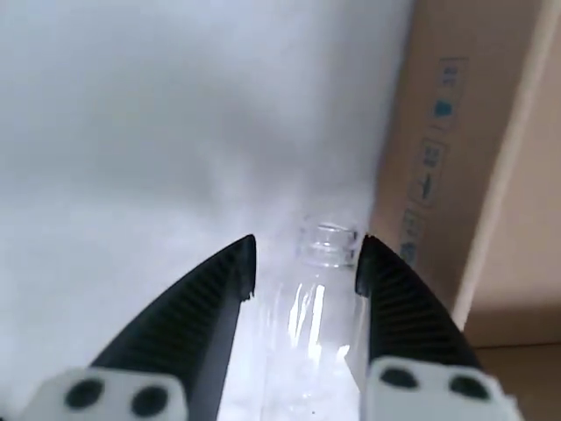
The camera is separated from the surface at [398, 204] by 5.8 inches.
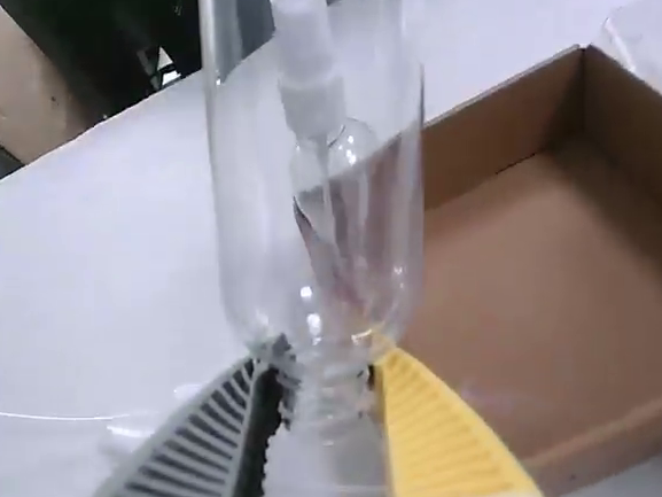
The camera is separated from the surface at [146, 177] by 15.2 inches.
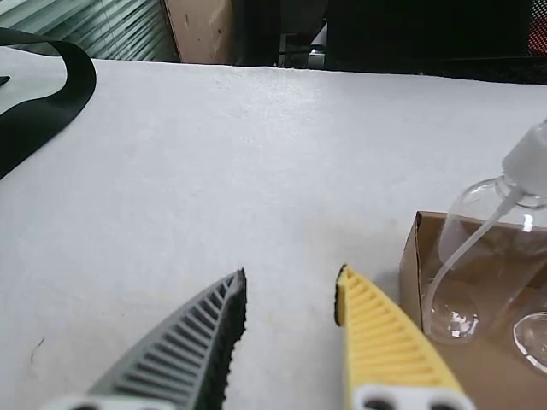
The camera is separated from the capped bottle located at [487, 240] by 6.7 inches.
